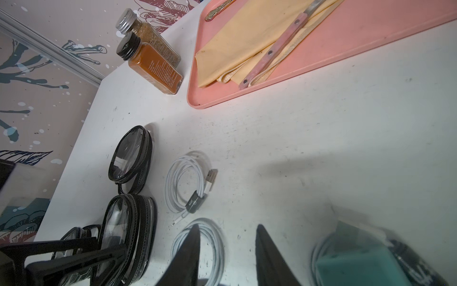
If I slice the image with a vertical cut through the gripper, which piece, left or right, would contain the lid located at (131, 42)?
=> left
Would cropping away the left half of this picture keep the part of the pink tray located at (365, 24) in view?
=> yes
